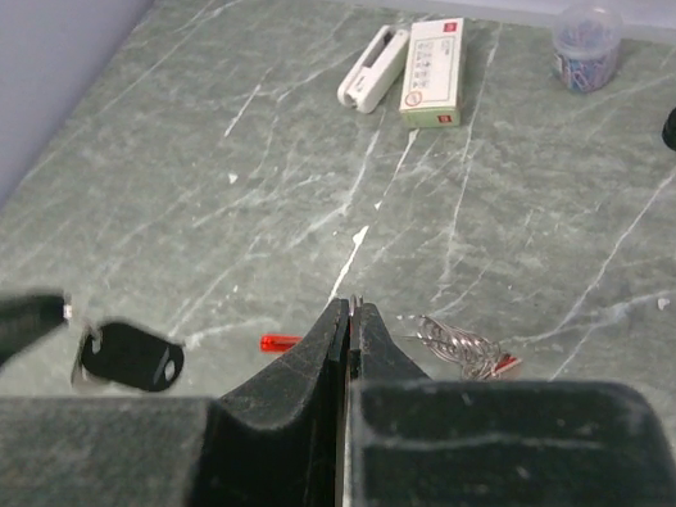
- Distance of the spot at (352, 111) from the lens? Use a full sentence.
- The camera is separated from the spot at (352, 111) by 55.5 centimeters.
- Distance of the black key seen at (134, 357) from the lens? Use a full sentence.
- The camera is separated from the black key seen at (134, 357) by 18.9 centimeters.
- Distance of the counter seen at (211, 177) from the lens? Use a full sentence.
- The camera is separated from the counter seen at (211, 177) by 58.8 centimeters.
